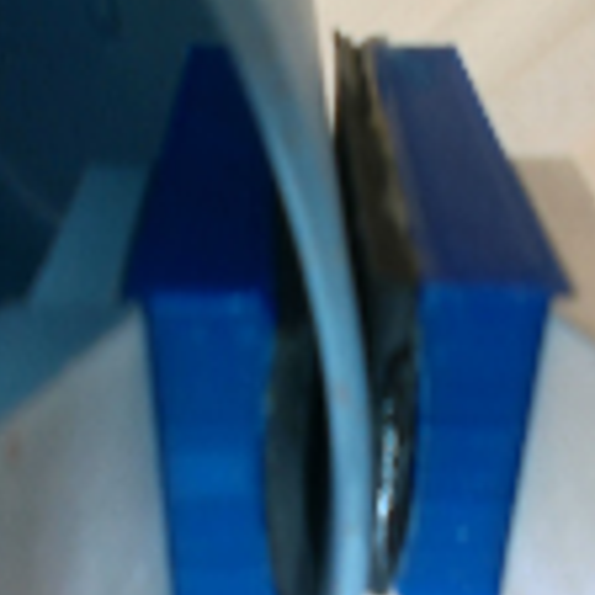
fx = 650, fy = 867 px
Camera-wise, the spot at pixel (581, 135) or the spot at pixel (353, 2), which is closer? The spot at pixel (353, 2)
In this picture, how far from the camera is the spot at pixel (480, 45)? 23cm
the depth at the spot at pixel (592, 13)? 23cm
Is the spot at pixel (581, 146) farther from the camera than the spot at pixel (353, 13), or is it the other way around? The spot at pixel (581, 146)
